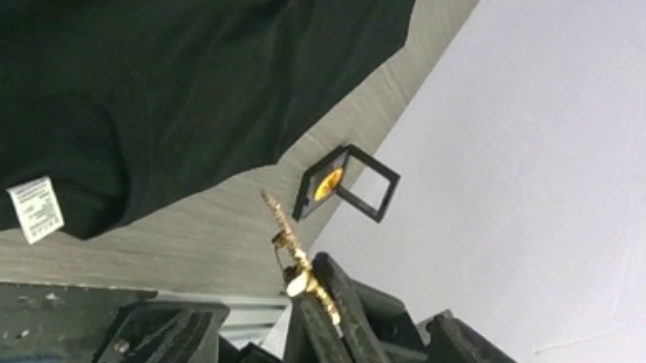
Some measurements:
Q1. how far do the fingers have to go forward to get to the brooch at (298,267)
(Unit: centimeters)
A1. 3.6

Q2. Gripper aimed at the brooch at (298,267), within 1.3 centimetres?
A2. no

